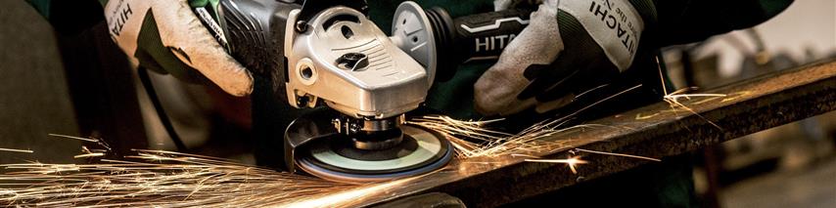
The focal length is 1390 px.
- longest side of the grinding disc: 12.4 cm
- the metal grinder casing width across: 7.1 cm
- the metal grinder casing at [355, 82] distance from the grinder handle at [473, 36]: 16.3 cm
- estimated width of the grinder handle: 3.8 cm
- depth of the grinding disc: 110.5 cm
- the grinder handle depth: 115.2 cm
